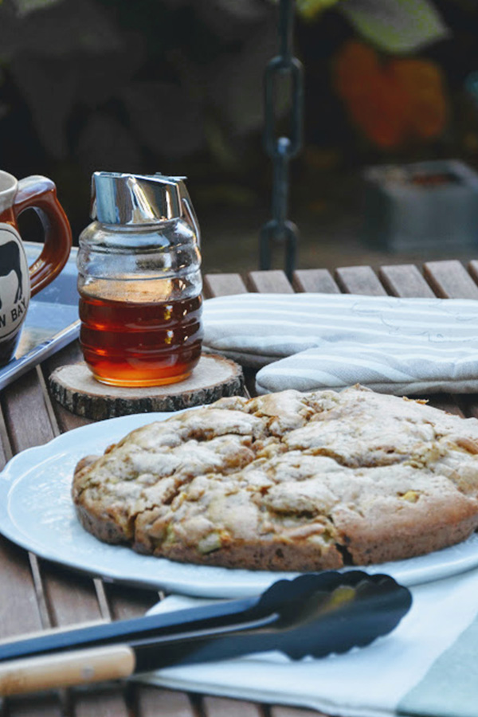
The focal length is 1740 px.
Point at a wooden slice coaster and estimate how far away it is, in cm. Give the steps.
Location: (146, 398)
Endpoints: (54, 397), (242, 382)
Size in the image = √((242 − 54)² + (397 − 382)²) = 189 px
Real size ≈ 12.5 cm
Distance = focal length × real size / size in the image = 1740 × 12.5 / 189 = 115.1 cm
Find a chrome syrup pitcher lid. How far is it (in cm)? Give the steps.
Location: (141, 199)
Endpoints: (92, 193), (192, 205)
Size in the image = √((192 − 92)² + (205 − 193)²) = 101 px
Real size ≈ 6.5 cm
Distance = focal length × real size / size in the image = 1740 × 6.5 / 101 = 112.0 cm
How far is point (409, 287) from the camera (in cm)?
141.7
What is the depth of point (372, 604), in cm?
87.2
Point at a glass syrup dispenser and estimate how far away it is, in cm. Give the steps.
Location: (139, 280)
Endpoints: (139, 175), (141, 385)
Size in the image = √((141 − 139)² + (385 − 175)²) = 210 px
Real size ≈ 13.9 cm
Distance = focal length × real size / size in the image = 1740 × 13.9 / 210 = 115.2 cm
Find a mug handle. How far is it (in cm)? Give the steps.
Location: (52, 228)
Endpoints: (37, 175), (52, 280)
Size in the image = √((52 − 37)² + (280 − 175)²) = 106 px
Real size ≈ 7.7 cm
Distance = focal length × real size / size in the image = 1740 × 7.7 / 106 = 126.4 cm
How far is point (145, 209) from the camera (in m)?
1.115
